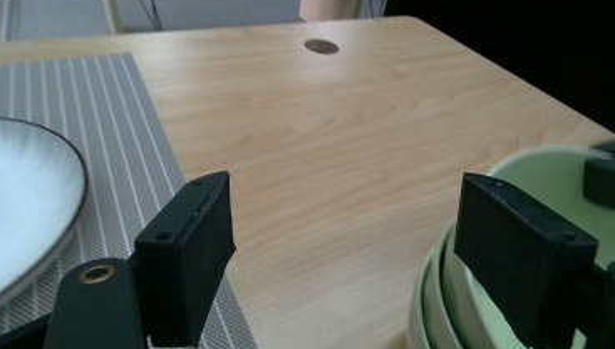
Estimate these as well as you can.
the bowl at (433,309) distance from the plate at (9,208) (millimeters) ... 267
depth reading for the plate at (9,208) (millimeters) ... 241
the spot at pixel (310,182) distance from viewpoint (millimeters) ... 306
